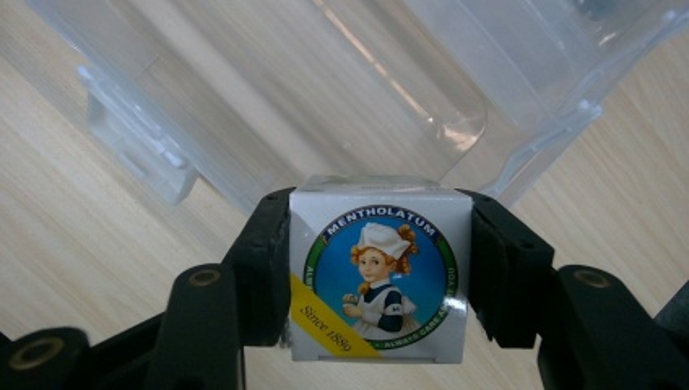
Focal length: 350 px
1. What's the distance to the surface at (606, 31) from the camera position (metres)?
0.304 metres from the camera.
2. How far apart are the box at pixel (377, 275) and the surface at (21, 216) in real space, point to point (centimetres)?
That's roughly 28.1 centimetres.
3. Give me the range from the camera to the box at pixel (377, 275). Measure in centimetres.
I'd estimate 8.5 centimetres.
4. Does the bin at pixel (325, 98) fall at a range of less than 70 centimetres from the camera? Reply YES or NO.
YES
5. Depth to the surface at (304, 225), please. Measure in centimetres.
8.4 centimetres, roughly.
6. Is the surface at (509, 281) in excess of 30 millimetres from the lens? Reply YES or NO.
YES
